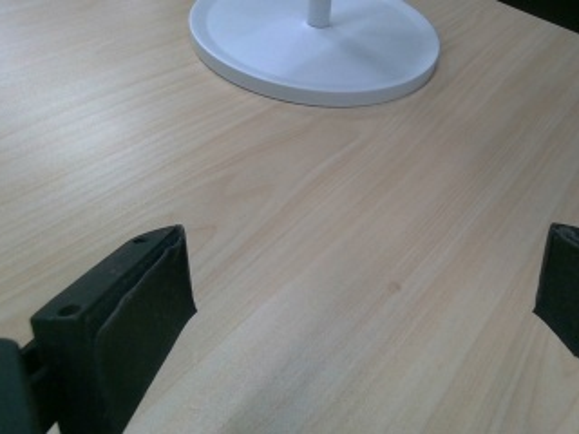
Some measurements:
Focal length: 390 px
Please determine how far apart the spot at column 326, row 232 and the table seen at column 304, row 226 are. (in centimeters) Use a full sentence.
Measured in 3D, the distance from the spot at column 326, row 232 to the table seen at column 304, row 226 is 1.2 centimeters.

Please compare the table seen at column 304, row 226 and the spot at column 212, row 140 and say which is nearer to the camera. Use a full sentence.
Of the table seen at column 304, row 226 and the spot at column 212, row 140, nearest the camera position is the table seen at column 304, row 226.

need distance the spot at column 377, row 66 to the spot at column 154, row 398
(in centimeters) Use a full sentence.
The spot at column 377, row 66 and the spot at column 154, row 398 sit about 25.6 centimeters from each other.

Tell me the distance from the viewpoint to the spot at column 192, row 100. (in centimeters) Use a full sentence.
The camera sees the spot at column 192, row 100 at a depth of 26.9 centimeters.

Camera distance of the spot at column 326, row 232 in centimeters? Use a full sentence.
The camera depth at the spot at column 326, row 232 is 20.5 centimeters.

